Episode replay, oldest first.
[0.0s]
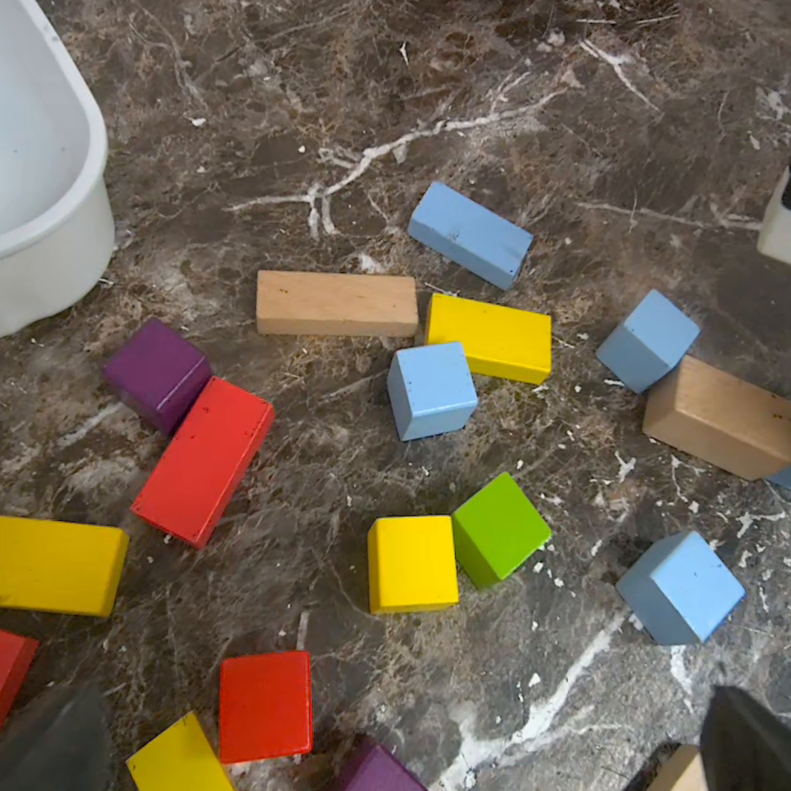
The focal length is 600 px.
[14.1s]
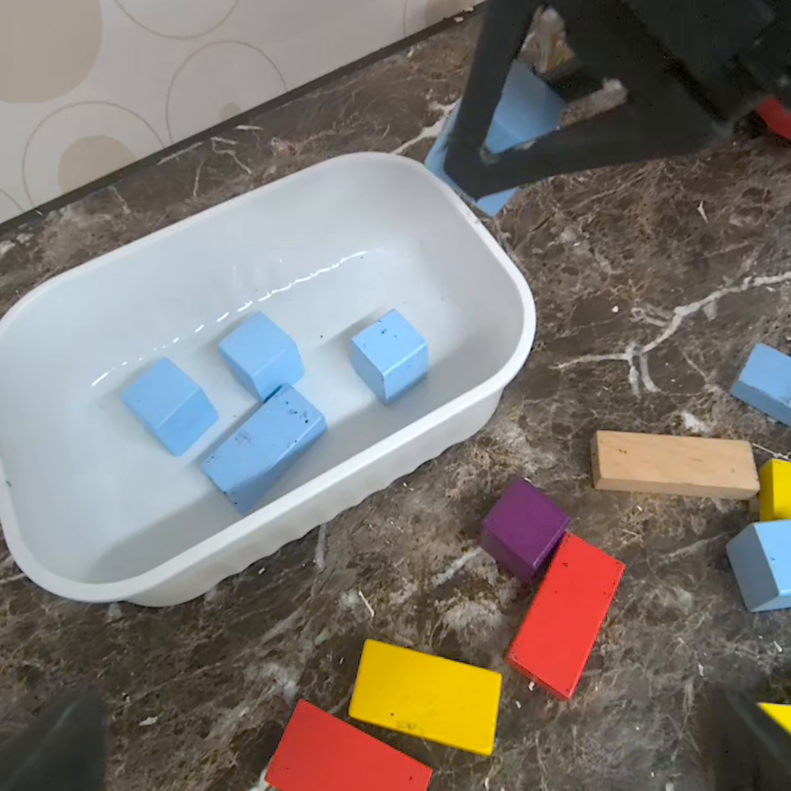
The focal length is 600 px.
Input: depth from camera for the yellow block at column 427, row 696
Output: About 246 mm
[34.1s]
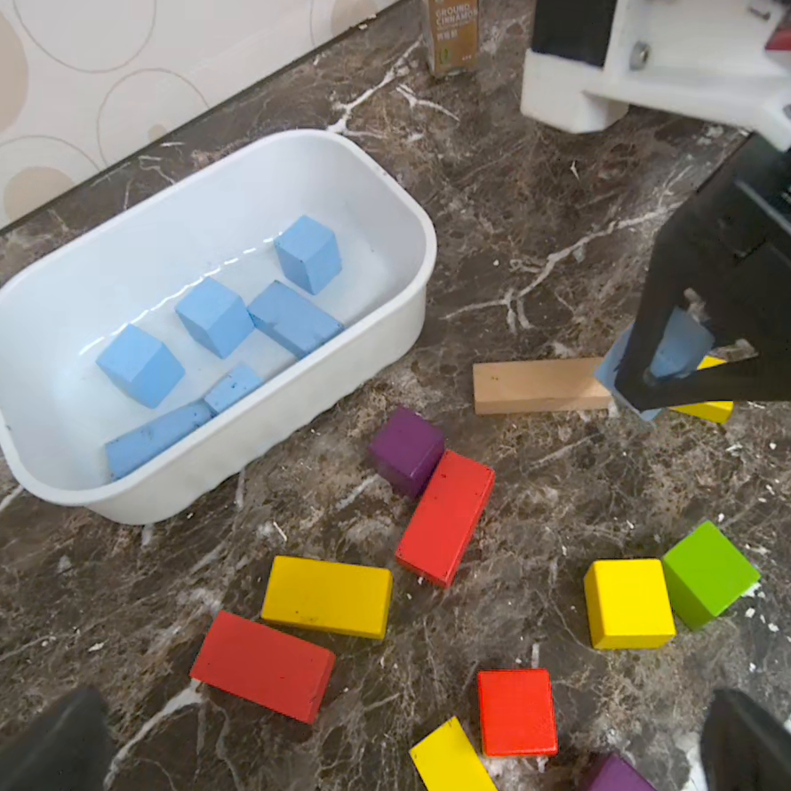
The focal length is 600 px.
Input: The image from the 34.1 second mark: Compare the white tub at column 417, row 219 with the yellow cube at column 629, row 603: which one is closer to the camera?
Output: The yellow cube
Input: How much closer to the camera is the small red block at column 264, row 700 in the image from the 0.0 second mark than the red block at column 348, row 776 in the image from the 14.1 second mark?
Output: 36 mm
